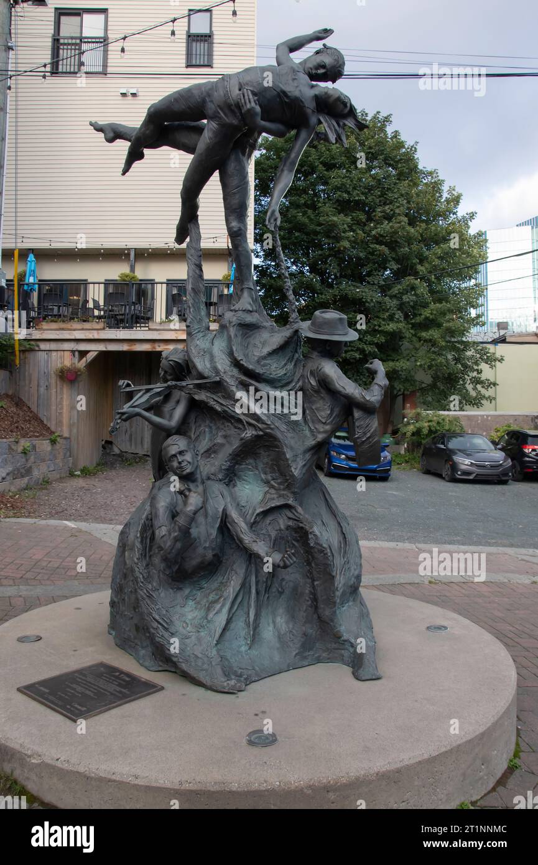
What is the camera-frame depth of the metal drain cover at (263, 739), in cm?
318.2
